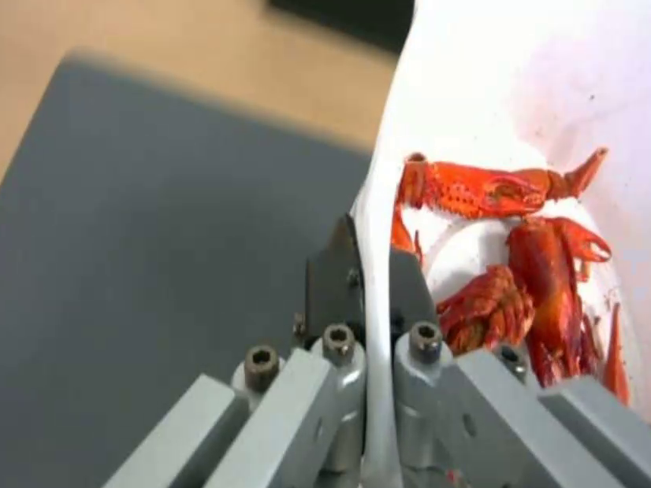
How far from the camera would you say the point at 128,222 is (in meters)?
0.313

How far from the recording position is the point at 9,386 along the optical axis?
243 mm

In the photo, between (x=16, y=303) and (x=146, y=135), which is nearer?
(x=16, y=303)

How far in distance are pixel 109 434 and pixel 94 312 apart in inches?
2.71

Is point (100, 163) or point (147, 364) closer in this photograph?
point (147, 364)

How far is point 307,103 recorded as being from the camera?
1.432 ft

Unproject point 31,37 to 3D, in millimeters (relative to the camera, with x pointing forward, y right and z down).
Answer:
(358, -282, -149)

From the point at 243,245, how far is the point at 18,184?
18.1cm

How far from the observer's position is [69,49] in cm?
36.6

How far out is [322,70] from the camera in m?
0.468

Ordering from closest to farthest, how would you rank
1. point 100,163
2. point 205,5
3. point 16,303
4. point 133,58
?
point 16,303 < point 100,163 < point 133,58 < point 205,5

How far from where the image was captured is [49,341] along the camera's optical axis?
260mm

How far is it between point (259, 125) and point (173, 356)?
20.1cm

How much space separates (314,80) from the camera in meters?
0.456

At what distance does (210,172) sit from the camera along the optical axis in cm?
35.8

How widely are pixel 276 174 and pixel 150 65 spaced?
0.157 metres

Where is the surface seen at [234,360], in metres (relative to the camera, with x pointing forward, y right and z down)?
(0.295, -0.071, 0.068)

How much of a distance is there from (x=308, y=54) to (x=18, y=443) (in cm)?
40.0

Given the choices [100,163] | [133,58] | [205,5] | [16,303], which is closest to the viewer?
[16,303]

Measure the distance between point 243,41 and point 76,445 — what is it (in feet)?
1.155

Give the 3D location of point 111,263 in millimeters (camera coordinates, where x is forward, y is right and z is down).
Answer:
(295, -168, 11)

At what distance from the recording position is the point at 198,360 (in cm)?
28.7

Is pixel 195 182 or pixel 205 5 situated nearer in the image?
pixel 195 182
